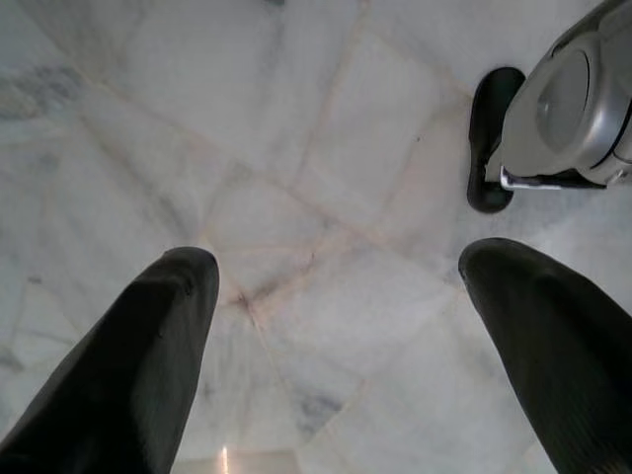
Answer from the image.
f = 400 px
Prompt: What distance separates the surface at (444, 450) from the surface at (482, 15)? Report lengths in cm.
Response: approximately 69.1 centimetres

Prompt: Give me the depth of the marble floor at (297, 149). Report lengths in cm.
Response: approximately 61.2 centimetres

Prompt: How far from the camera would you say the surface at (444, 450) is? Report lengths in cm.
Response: approximately 70.6 centimetres

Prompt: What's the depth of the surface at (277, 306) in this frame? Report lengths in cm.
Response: approximately 69.2 centimetres

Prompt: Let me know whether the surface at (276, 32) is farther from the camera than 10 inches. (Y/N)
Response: Y

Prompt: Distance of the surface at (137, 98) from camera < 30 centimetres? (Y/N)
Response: N

